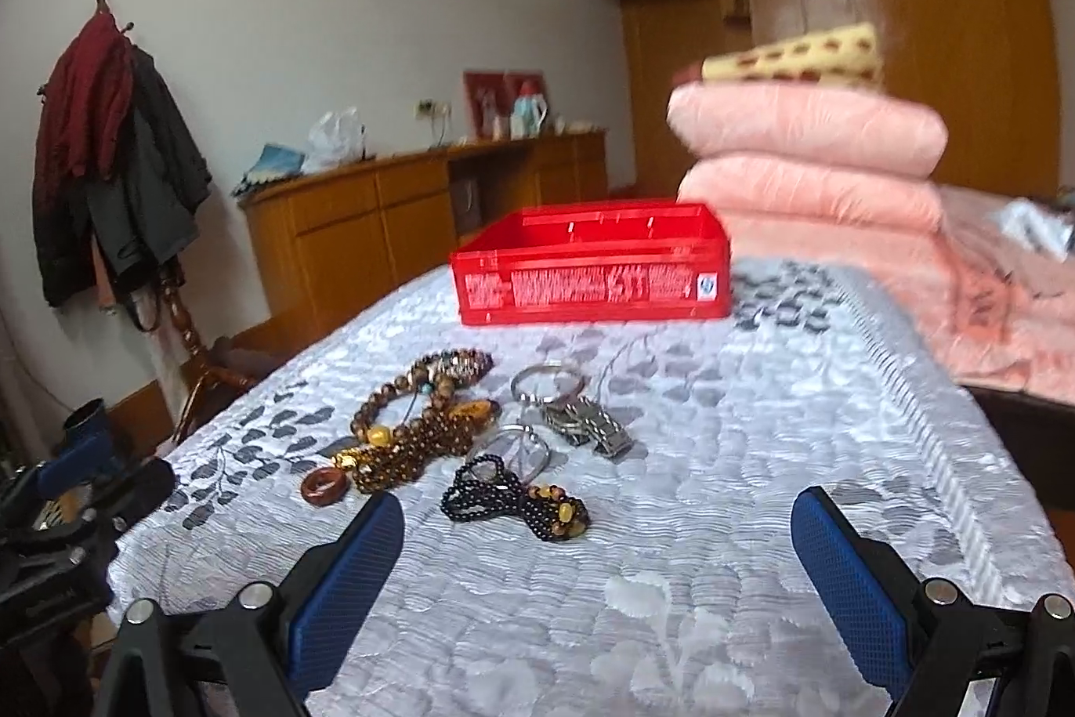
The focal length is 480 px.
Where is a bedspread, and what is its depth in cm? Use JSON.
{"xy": [656, 675], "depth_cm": 13.3}
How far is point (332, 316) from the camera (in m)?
1.555
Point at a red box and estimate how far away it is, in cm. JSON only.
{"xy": [656, 257], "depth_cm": 38.0}
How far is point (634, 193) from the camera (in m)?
4.132
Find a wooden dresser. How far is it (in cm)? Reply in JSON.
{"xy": [343, 236], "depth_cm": 152.8}
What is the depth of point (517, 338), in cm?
40.0
